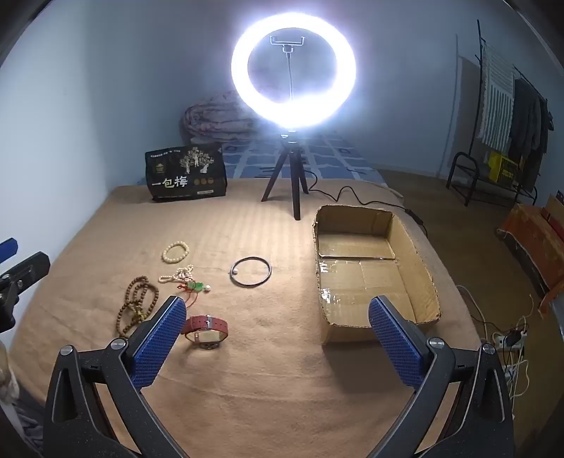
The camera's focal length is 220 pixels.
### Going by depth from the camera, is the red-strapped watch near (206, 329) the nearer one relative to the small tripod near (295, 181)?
yes

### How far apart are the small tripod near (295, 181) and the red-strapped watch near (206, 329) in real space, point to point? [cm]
about 36.7 cm

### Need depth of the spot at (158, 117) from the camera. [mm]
about 849 mm

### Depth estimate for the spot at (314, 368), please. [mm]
about 233 mm

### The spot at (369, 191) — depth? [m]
about 0.613 m

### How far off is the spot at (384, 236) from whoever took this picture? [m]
about 0.423 m

